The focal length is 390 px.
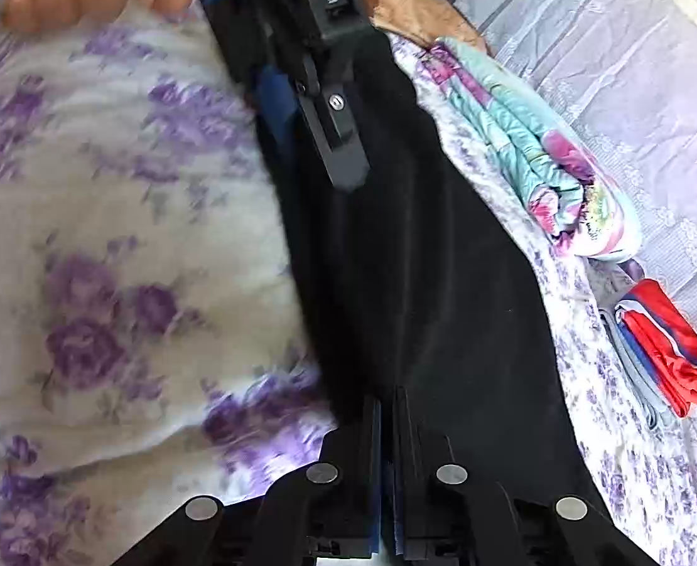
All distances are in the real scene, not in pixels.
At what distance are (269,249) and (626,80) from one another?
913mm

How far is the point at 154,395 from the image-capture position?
3.92 inches

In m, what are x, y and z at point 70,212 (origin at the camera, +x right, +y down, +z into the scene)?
(-0.097, -0.025, 0.107)

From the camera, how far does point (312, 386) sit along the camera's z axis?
135 mm

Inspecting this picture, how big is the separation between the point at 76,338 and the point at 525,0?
3.663 feet

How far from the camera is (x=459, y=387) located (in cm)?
17.9

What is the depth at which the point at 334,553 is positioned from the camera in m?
0.06

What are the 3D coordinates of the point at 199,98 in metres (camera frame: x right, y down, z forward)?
(-0.077, -0.093, 0.170)

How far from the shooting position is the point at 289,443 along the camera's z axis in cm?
11.8

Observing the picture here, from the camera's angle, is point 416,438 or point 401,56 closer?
point 416,438

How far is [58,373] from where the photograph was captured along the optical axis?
84 millimetres

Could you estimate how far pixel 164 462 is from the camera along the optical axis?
91 mm

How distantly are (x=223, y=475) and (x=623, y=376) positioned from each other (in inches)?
21.90

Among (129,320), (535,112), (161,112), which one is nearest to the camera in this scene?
(129,320)

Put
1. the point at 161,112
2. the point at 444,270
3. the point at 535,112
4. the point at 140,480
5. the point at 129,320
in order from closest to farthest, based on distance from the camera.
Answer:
the point at 140,480, the point at 129,320, the point at 161,112, the point at 444,270, the point at 535,112

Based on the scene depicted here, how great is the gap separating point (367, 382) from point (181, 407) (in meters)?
0.07

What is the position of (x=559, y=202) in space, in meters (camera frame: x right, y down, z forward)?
(0.272, -0.108, 0.444)

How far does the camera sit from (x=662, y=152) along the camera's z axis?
59.1 centimetres

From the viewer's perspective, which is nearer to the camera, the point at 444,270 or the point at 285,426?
the point at 285,426

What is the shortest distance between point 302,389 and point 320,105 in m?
0.10

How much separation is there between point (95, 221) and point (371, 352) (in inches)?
4.44

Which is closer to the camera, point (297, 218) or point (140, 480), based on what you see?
point (140, 480)

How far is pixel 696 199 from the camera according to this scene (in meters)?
0.55
